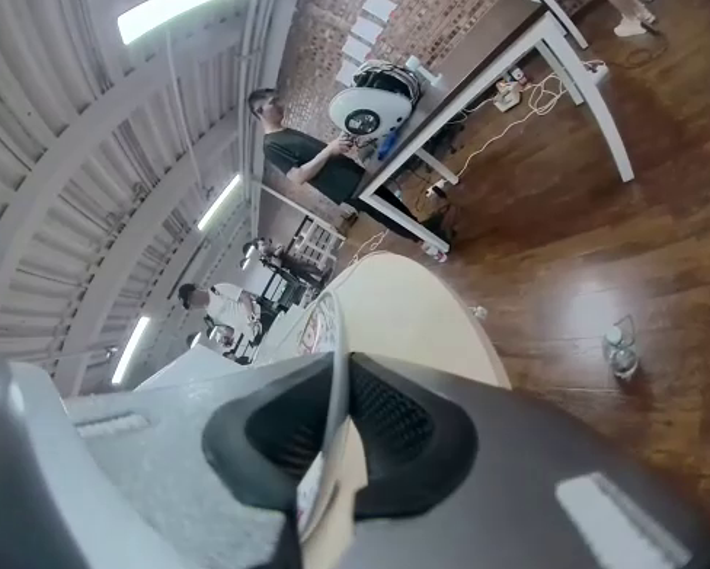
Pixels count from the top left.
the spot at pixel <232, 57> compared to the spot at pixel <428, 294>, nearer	The spot at pixel <428, 294>
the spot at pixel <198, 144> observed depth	219 cm
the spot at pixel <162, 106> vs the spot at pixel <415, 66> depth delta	65 cm
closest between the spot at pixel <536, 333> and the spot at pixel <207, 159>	The spot at pixel <536, 333>
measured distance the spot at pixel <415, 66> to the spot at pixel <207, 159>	286 cm
